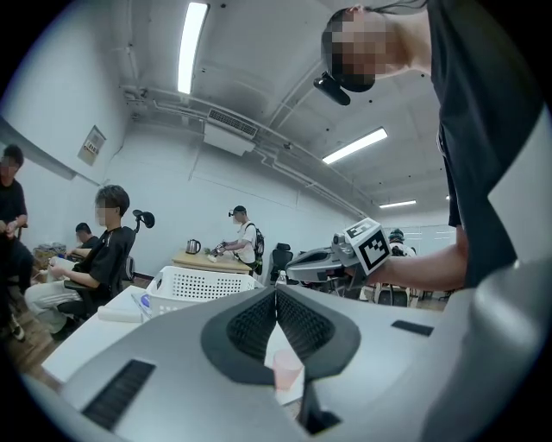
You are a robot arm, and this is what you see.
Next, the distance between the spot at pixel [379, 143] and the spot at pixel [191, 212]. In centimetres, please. Roughly 447.9 cm.
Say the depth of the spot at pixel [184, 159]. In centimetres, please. Roughly 226.4 cm.
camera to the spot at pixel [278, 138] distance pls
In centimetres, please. Roughly 275.3 cm.
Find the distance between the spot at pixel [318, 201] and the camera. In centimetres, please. Roughly 404.1 cm.
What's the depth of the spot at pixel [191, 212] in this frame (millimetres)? Roughly 2334 mm.
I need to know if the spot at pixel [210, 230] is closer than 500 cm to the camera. Yes.
